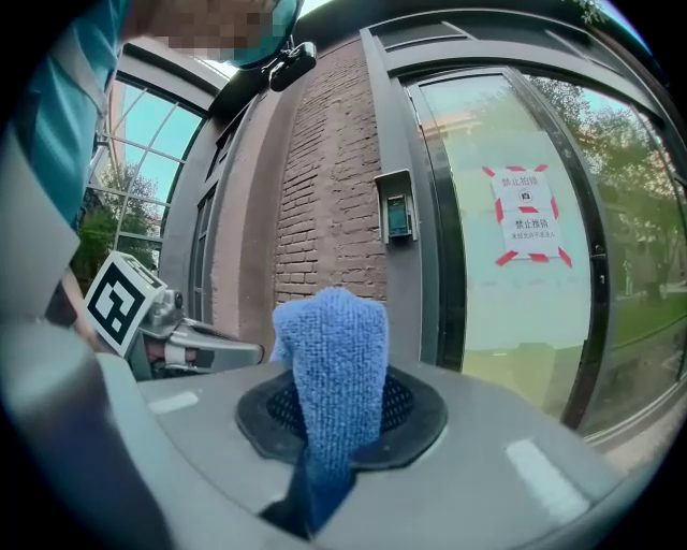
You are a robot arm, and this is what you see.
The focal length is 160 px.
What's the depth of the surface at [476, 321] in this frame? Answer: 55.4 cm
